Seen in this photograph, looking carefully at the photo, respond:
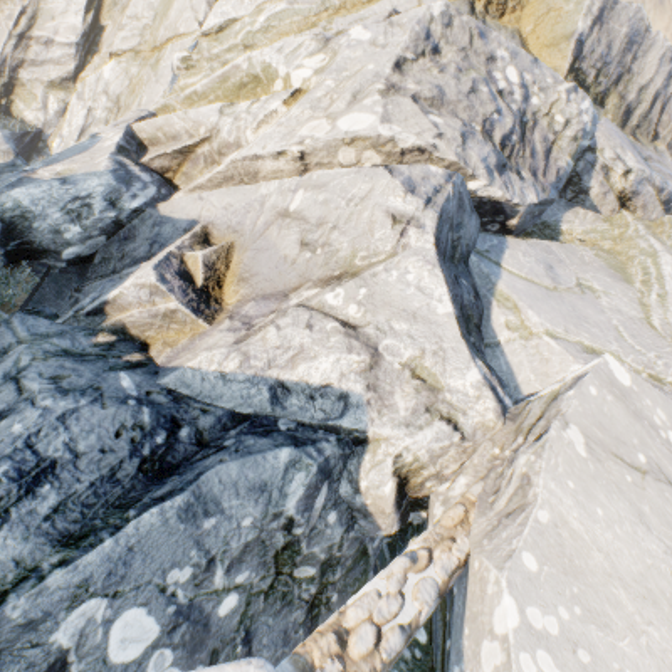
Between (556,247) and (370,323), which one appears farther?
(556,247)

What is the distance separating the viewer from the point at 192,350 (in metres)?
7.52

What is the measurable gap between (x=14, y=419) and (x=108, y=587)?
225cm

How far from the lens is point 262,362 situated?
695cm

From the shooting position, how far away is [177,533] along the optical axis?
17.5 feet

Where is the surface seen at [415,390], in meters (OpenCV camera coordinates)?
(0.94, 0.61, 6.60)

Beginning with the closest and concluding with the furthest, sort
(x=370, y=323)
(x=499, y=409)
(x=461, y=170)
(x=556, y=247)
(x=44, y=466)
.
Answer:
(x=44, y=466) < (x=499, y=409) < (x=370, y=323) < (x=461, y=170) < (x=556, y=247)

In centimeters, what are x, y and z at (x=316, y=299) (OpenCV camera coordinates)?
(-28, -54, 746)

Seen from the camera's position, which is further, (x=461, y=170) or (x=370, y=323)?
(x=461, y=170)

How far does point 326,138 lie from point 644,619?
8.20m

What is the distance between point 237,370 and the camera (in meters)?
6.96

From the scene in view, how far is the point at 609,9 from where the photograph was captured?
17652 mm

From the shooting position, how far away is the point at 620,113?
65.0 ft

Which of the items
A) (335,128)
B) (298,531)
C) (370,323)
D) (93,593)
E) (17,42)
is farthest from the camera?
(17,42)

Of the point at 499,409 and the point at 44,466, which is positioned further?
the point at 499,409

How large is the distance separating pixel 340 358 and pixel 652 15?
2681 inches

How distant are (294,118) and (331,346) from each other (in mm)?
5786

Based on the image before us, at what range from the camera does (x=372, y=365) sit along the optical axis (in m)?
6.69

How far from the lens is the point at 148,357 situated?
26.2ft

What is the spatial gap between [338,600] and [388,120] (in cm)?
774

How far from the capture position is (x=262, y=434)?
20.5 feet

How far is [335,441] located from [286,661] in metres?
2.74

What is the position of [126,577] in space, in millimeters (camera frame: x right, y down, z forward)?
(-1858, 2086, 5068)
